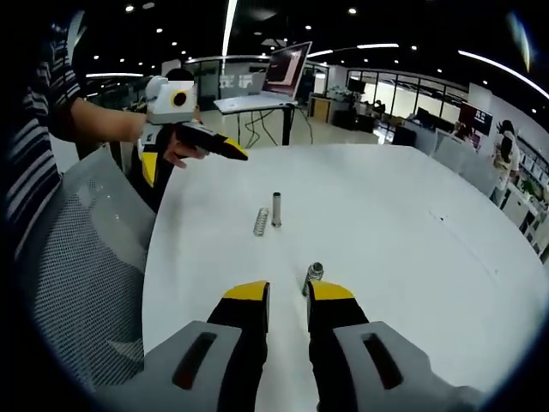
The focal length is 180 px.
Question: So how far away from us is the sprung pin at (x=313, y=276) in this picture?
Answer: about 0.171 m

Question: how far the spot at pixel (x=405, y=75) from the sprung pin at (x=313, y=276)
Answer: about 6.109 m

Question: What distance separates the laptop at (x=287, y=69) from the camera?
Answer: about 0.568 m

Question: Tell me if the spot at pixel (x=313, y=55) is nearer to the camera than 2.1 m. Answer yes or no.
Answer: no

